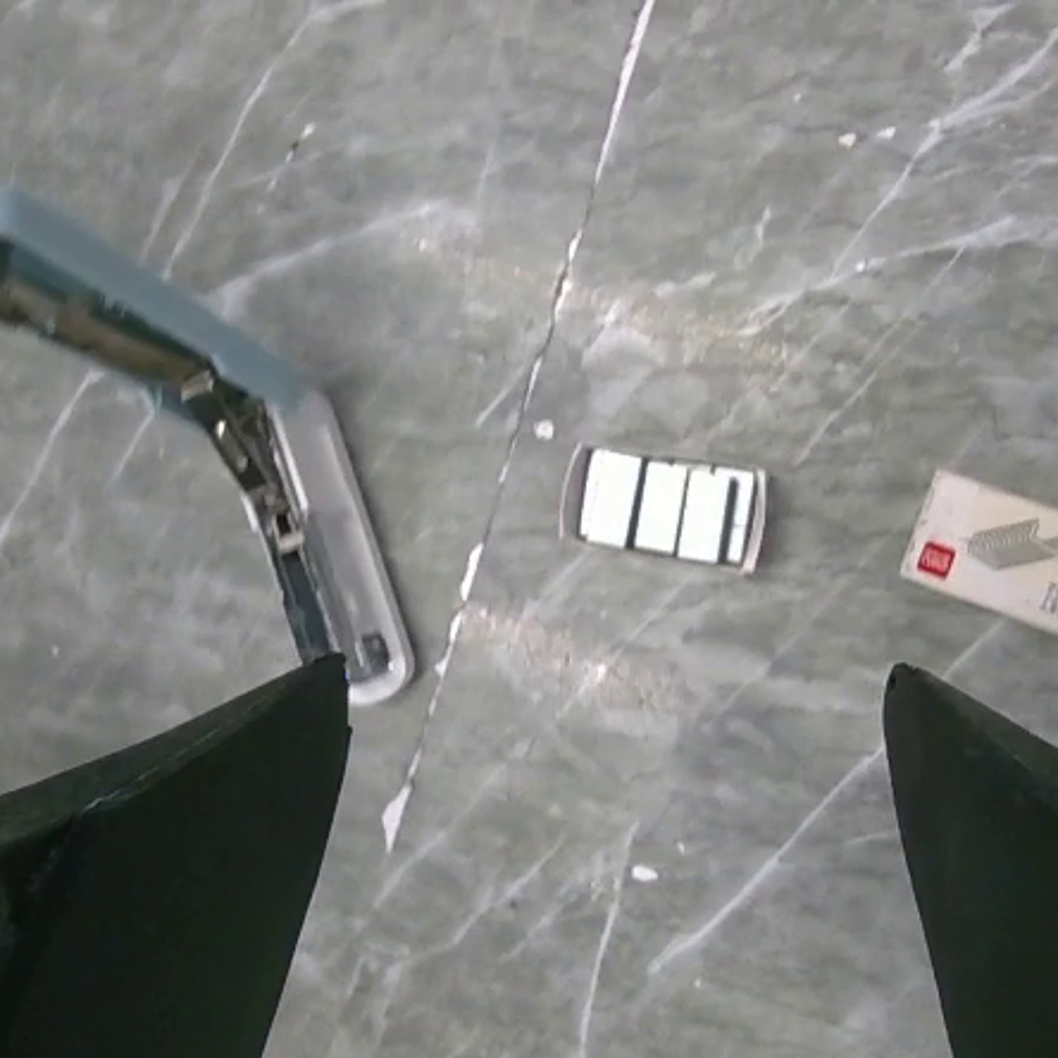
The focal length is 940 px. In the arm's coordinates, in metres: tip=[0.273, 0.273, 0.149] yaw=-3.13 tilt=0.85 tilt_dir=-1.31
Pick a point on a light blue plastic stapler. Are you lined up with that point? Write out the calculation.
Light blue plastic stapler: pixel (13, 256)
Where the gripper would land, going straight down: (758, 601)
Offset right in the image ≈ -0.151 m
Offset up in the image ≈ 0.085 m
Image right, in the arm's axes = (cos(yaw), sin(yaw)) = (cos(-3.13), sin(-3.13)) = (-1.000, -0.012)
Image up, in the arm's axes = (-sin(yaw), cos(yaw)) = (0.012, -1.000)
Move = offset right * image right + offset up * image up = -0.151 * (-1.000, -0.012) + 0.085 * (0.012, -1.000) = (0.152, -0.083) m
New position = tip + move = (0.273, 0.273) + (0.152, -0.083) = (0.425, 0.190) m
Length of the move = sqrt(0.152^2 + (-0.083)^2) = 0.173 m
Lined up (within 0.02 m)? 0.173 >= 0.02, so no
